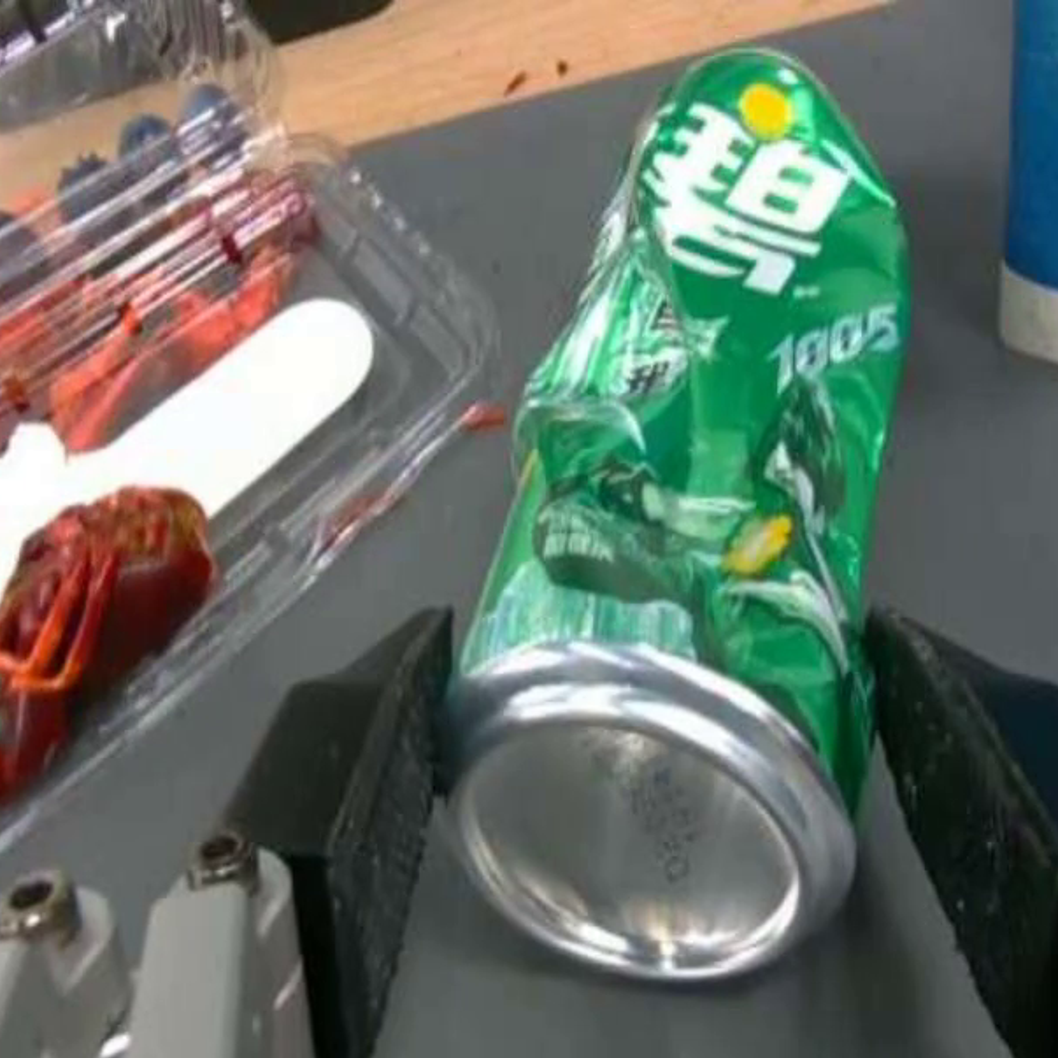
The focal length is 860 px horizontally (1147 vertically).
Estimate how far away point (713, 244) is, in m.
0.155
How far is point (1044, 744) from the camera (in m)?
0.095
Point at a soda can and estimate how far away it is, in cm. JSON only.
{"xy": [660, 690], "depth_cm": 10.8}
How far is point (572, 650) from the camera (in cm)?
11.0
